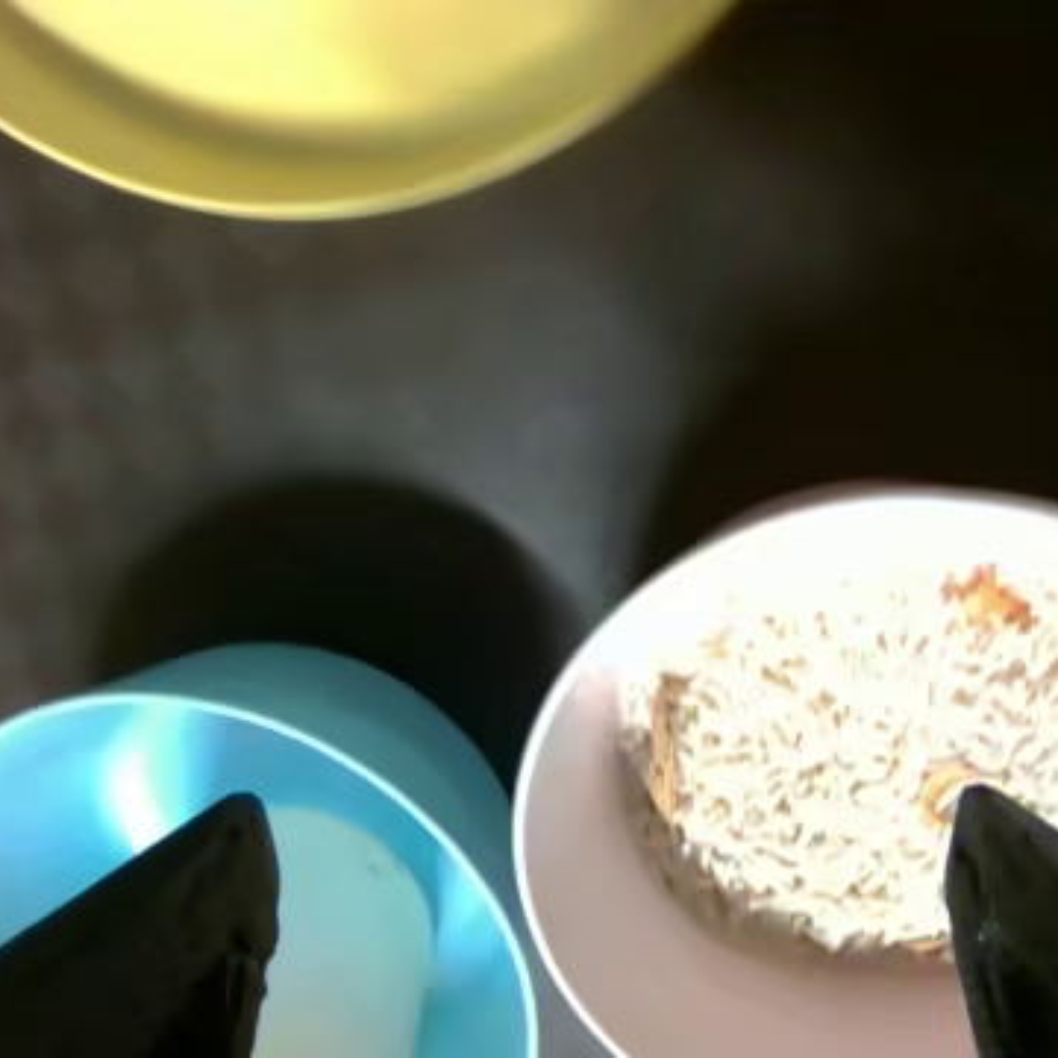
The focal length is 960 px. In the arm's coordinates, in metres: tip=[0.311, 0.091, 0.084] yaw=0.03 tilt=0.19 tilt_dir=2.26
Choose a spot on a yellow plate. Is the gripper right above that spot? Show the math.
Yellow plate: at (254, 107)
Going straight down, the gripper lands at: (655, 570)
Gap right in the picture ≈ -0.073 m
Gap up in the picture ≈ 0.084 m
Picture right, in the arm's axes = (cos(yaw), sin(yaw)) = (cos(0.03), sin(0.03)) = (1.000, 0.030)
Picture up, in the arm's axes = (-sin(yaw), cos(yaw)) = (-0.030, 1.000)
Move = gap right × picture right + gap up × picture up = -0.073 × (1.000, 0.030) + 0.084 × (-0.030, 1.000) = (-0.076, 0.082) m
Target = tip + move = (0.311, 0.091) + (-0.076, 0.082) = (0.235, 0.173) m
Distance to move = √((-0.076)² + 0.082²) = 0.112 m
Lined up (within 0.02 m)? 0.112 ≥ 0.02, so no
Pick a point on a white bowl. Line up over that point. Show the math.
White bowl: at (671, 994)
Going straight down, the gripper lands at: (655, 570)
Gap right in the picture ≈ 0.007 m
Gap up in the picture ≈ -0.070 m
Picture right, in the arm's axes = (cos(yaw), sin(yaw)) = (cos(0.03), sin(0.03)) = (1.000, 0.030)
Picture up, in the arm's axes = (-sin(yaw), cos(yaw)) = (-0.030, 1.000)
Move = gap right × picture right + gap up × picture up = 0.007 × (1.000, 0.030) + (-0.070) × (-0.030, 1.000) = (0.009, -0.070) m
Target = tip + move = (0.311, 0.091) + (0.009, -0.070) = (0.320, 0.021) m
Distance to move = √(0.009² + (-0.070)²) = 0.071 m
Already lined up (within 0.02 m)? 0.071 ≥ 0.02, so no
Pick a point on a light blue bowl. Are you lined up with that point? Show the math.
Light blue bowl: at (280, 721)
Going straight down, the gripper lands at: (655, 570)
Gap right in the picture ≈ -0.058 m
Gap up in the picture ≈ -0.014 m
Picture right, in the arm's axes = (cos(yaw), sin(yaw)) = (cos(0.03), sin(0.03)) = (1.000, 0.030)
Picture up, in the arm's axes = (-sin(yaw), cos(yaw)) = (-0.030, 1.000)
Move = gap right × picture right + gap up × picture up = -0.058 × (1.000, 0.030) + (-0.014) × (-0.030, 1.000) = (-0.058, -0.016) m
Target = tip + move = (0.311, 0.091) + (-0.058, -0.016) = (0.253, 0.075) m
Distance to move = √((-0.058)² + (-0.016)²) = 0.060 m
Lined up (within 0.02 m)? 0.060 ≥ 0.02, so no
